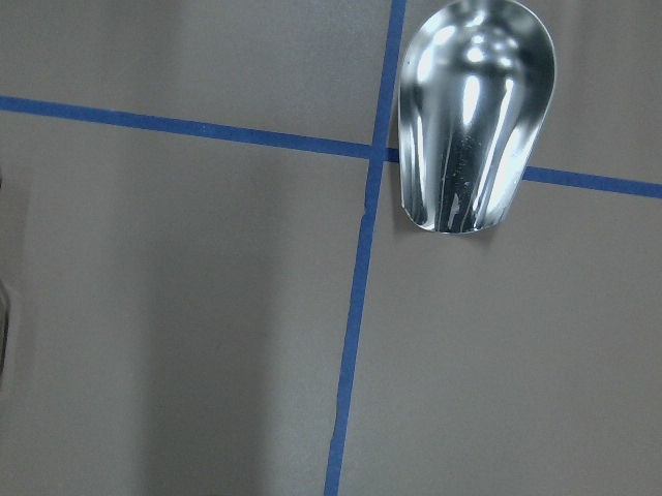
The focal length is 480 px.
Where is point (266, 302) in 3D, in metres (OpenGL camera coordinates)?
(-0.047, -0.039, -0.337)

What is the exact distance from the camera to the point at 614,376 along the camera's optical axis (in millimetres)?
341

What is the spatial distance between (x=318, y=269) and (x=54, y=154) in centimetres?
20.1

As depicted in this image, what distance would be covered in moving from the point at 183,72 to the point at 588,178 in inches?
11.56

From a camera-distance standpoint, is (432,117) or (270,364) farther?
(270,364)

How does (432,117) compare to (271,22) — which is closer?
(432,117)

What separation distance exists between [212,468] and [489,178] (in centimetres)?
27.7

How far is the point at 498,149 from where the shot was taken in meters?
0.302

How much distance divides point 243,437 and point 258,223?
0.500ft

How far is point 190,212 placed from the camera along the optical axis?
336 millimetres

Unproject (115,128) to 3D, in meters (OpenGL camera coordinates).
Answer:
(-0.152, 0.082, -0.334)

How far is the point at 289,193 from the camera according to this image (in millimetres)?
336

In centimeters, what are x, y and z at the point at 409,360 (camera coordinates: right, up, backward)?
(5.4, -8.1, -33.9)

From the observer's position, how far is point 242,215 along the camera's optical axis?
336mm

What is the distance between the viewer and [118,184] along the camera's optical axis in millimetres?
335

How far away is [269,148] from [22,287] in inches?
7.85

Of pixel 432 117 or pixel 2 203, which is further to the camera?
pixel 2 203

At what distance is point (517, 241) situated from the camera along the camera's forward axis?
0.338 meters

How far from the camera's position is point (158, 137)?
1.097ft

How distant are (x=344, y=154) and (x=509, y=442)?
23.7 centimetres

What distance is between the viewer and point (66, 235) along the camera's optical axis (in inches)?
13.18
